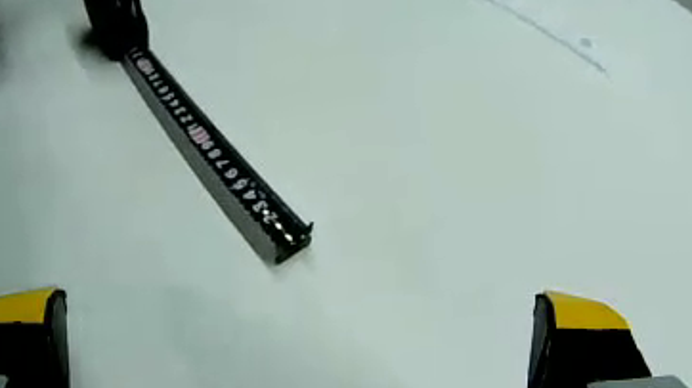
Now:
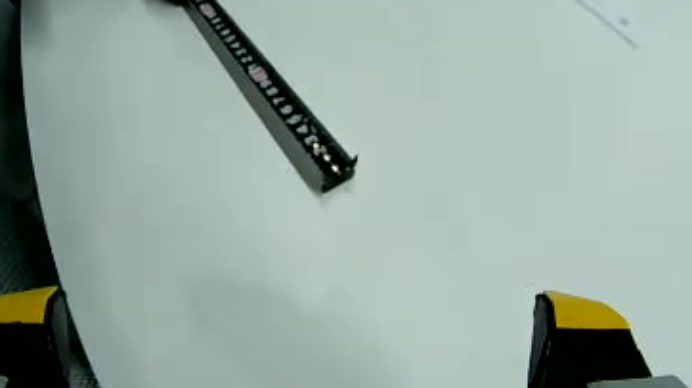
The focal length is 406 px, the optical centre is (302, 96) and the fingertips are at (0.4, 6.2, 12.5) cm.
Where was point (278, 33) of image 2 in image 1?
[221, 86]
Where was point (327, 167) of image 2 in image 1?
[280, 236]
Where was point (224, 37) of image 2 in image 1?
[162, 95]
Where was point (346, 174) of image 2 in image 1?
[301, 243]
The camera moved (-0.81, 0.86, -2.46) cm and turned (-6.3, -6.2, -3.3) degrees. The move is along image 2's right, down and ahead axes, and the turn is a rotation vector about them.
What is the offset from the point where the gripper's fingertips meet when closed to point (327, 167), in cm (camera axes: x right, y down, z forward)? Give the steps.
In image 1: (280, 236)
Lens distortion: too large to triangulate
Depth ≈ 24.1 cm
Right of the camera = (x - centre x) · depth / focal length = (327 - 302) · 24.1 / 406 = 1.5 cm
Down from the camera = (y - centre y) · depth / focal length = (167 - 96) · 24.1 / 406 = 4.2 cm
Offset = (right, down, depth) - fingertips = (1.5, 4.2, 24.1) - (0.4, 6.2, 12.5) = (1.1, -2.0, 11.6) cm
Between the fingers? no
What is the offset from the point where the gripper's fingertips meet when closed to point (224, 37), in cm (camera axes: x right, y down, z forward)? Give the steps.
In image 1: (162, 95)
Lens distortion: too large to triangulate
Depth ≈ 31.9 cm
Right of the camera = (x - centre x) · depth / focal length = (224 - 302) · 31.9 / 406 = -6.1 cm
Down from the camera = (y - centre y) · depth / focal length = (37 - 96) · 31.9 / 406 = -4.6 cm
Offset = (right, down, depth) - fingertips = (-6.1, -4.6, 31.9) - (0.4, 6.2, 12.5) = (-6.5, -10.8, 19.4) cm
Between the fingers? no
